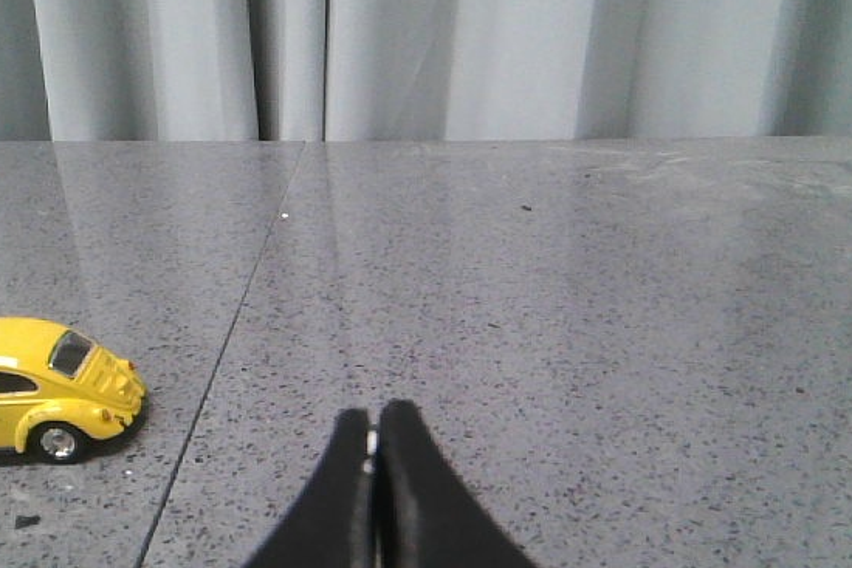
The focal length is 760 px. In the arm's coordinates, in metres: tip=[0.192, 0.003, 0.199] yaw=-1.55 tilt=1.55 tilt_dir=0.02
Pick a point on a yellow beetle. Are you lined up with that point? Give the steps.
Yellow beetle: pixel (6, 389)
Going straight down, the gripper lands: below the picture
Gap right in the picture ≈ -0.132 m
Gap up in the picture ≈ 0.130 m
Picture right, in the arm's axes = (cos(yaw), sin(yaw)) = (cos(-1.55), sin(-1.55)) = (0.021, -1.000)
Picture up, in the arm's axes = (-sin(yaw), cos(yaw)) = (1.000, 0.021)
Move = gap right × picture right + gap up × picture up = -0.132 × (0.021, -1.000) + 0.130 × (1.000, 0.021) = (0.127, 0.135) m
Target = tip + move = (0.192, 0.003) + (0.127, 0.135) = (0.319, 0.138) m
Distance to move = √(0.127² + 0.135²) = 0.185 m
Lined up (within 0.02 m)? 0.185 ≥ 0.02, so no
